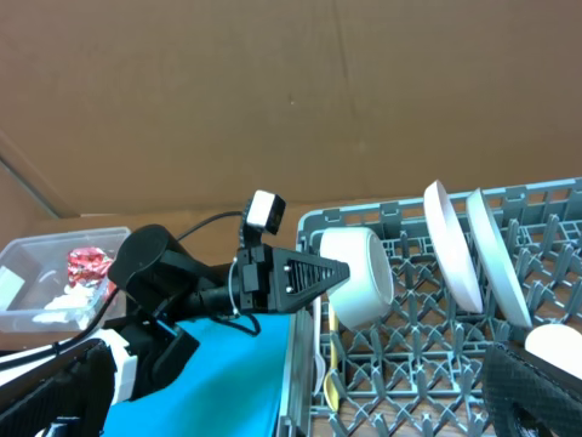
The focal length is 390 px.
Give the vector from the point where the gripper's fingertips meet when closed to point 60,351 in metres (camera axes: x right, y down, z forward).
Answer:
(-0.204, 0.082, 0.251)

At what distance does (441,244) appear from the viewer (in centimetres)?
46.2

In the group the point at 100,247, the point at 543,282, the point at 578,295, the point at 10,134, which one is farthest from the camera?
the point at 10,134

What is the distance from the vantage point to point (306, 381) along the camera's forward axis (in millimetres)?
540

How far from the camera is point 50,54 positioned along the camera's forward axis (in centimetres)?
69.6

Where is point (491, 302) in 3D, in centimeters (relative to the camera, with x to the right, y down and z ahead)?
(27.5, 11.6, 53.2)

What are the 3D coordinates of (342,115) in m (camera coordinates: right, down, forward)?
(0.088, -0.174, 0.666)

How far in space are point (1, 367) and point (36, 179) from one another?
83.6 cm

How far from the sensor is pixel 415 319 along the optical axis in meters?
0.579

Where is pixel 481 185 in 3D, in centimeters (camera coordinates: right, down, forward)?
(35.2, -6.1, 71.7)

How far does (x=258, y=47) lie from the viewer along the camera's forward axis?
0.602 metres

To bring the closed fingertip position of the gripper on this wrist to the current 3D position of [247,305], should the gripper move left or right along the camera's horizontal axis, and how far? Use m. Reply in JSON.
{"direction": "left", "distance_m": 0.042}

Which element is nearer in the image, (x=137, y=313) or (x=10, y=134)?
(x=137, y=313)

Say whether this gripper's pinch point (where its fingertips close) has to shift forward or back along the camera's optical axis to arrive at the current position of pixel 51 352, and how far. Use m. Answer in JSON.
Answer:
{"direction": "forward", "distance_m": 0.243}

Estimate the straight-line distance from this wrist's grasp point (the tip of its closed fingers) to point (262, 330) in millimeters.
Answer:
585

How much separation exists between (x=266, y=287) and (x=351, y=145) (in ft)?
1.299

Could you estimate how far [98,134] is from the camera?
821mm

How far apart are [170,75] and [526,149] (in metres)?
0.613

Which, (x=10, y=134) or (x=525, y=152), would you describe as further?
(x=10, y=134)

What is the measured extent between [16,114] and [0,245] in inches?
14.27

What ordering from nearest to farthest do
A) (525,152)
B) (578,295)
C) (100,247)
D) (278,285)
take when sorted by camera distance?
(278,285)
(578,295)
(525,152)
(100,247)

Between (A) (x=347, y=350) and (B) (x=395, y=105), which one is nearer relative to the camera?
(A) (x=347, y=350)

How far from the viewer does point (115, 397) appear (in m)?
0.361

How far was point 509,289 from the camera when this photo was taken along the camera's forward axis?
432 mm

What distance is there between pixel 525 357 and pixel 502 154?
26.43 inches

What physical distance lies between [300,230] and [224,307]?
0.856ft

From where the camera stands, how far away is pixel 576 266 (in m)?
0.566
